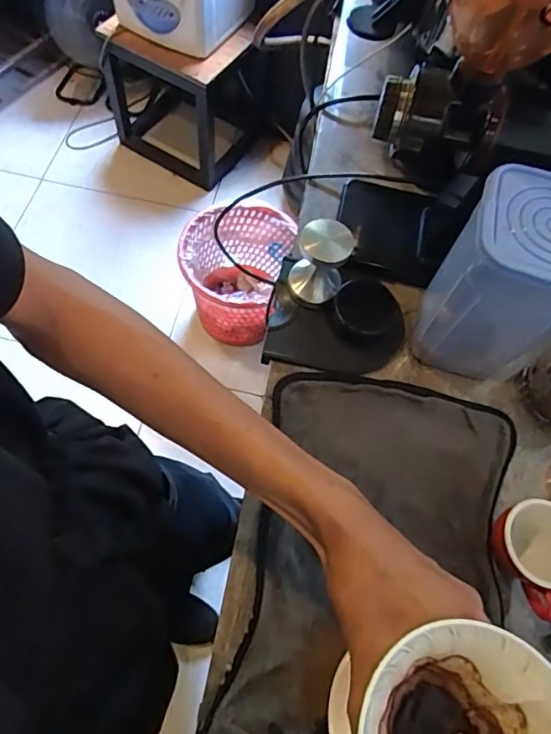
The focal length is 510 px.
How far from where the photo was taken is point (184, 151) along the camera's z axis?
180.6cm

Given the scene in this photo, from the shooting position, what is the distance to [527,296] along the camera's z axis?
15.44 inches

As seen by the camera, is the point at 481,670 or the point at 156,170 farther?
the point at 156,170

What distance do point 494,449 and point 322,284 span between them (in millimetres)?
229

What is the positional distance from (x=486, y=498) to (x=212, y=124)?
1762 mm

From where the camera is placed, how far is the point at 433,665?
30.4 cm

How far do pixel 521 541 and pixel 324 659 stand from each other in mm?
199

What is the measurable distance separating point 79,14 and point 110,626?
1.79 metres

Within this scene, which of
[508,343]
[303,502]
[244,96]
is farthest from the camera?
[244,96]

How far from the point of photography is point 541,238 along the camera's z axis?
38.2cm

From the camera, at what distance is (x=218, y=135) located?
1.86 m

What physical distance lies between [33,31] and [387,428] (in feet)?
6.66

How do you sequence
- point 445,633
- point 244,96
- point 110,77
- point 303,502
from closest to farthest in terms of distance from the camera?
point 445,633 → point 303,502 → point 110,77 → point 244,96

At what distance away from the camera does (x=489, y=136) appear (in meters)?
0.43

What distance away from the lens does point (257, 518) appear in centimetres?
46.9

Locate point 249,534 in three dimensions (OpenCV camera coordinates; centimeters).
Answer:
(-2.4, 14.2, 46.5)

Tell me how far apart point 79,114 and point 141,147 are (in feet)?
1.12

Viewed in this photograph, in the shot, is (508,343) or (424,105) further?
(508,343)

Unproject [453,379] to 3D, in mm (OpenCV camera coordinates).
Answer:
(182, 9, 542)

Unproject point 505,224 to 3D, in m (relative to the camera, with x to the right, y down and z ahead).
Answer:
(0.170, -0.109, 0.382)

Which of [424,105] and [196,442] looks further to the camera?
[424,105]

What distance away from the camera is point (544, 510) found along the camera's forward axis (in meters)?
0.47

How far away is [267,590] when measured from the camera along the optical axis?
0.45 m
